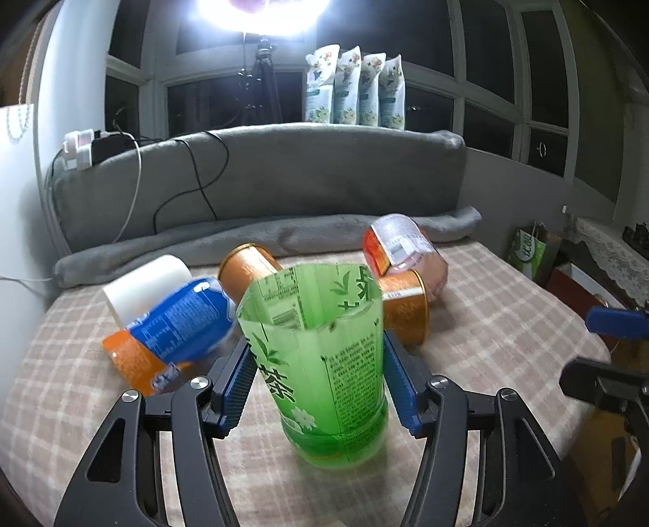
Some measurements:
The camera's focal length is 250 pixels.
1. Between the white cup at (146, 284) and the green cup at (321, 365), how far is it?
20.2 centimeters.
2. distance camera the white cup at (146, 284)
19.7 centimeters.
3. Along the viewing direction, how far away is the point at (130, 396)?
6.1 centimeters.
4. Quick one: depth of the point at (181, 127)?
86.7 centimeters.
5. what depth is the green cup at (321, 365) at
8.2 centimeters.
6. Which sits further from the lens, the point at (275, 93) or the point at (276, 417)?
The point at (275, 93).
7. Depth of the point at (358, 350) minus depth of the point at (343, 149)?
-27.6 centimeters.
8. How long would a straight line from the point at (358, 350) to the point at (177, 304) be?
15.8 centimeters.
